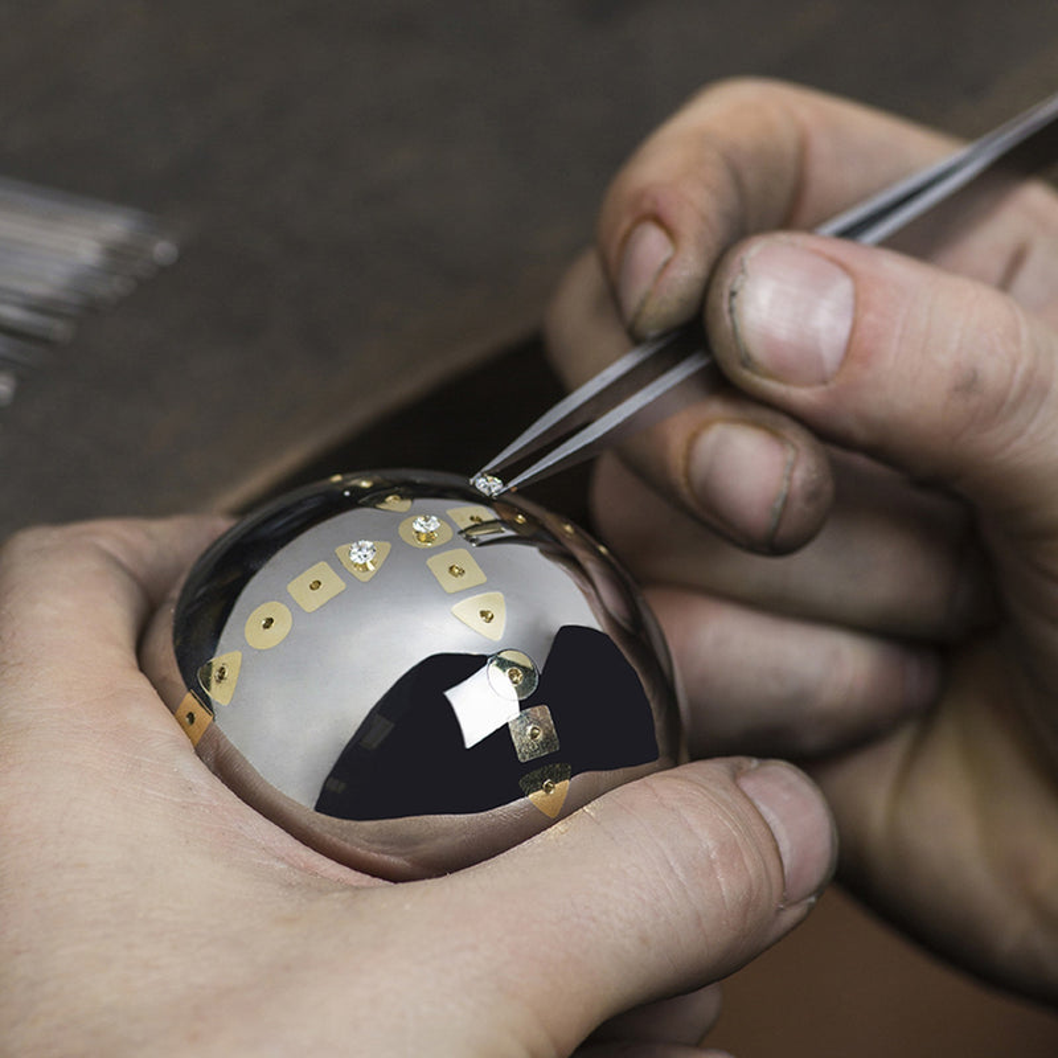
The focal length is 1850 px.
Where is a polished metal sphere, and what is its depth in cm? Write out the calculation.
Position in the image: (414, 669)
Edges: (148, 642), (672, 697)
Apparent size = √((672 - 148)² + (697 - 642)²) = 527 px
True size ≈ 6.5 cm
Depth = focal length × true size / apparent size = 1850 × 6.5 / 527 = 22.8 cm
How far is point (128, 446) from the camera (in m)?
0.336
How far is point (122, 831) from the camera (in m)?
0.217
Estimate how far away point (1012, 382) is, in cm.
27.5
